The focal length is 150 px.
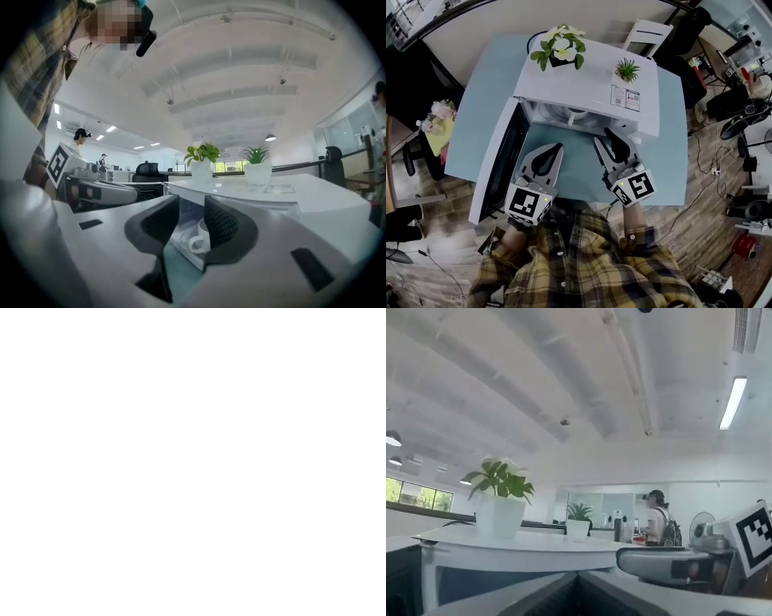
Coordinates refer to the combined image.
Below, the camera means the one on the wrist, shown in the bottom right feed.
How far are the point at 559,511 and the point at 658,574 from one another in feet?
15.48

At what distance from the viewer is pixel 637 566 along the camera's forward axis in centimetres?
13.6

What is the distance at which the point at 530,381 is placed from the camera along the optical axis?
2.88 metres

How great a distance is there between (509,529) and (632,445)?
12.888ft

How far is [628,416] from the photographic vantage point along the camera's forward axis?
11.059 feet

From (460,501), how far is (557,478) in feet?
12.15

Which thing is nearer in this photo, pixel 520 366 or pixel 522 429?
pixel 520 366

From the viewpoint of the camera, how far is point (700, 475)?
2.90m

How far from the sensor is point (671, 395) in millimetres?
2536

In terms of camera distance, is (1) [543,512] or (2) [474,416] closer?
(2) [474,416]

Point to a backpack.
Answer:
(669,531)

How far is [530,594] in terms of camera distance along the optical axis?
5.9 centimetres

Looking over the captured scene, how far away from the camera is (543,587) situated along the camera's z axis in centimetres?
6.8

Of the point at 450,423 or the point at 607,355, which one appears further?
the point at 450,423

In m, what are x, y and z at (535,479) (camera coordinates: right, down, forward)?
(-1.436, 0.546, 4.884)

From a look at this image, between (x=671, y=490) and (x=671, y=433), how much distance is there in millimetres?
1329

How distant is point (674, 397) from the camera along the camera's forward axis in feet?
8.41

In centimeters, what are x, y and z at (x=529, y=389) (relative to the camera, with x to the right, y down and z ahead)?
(-99.7, -153.8, 307.0)
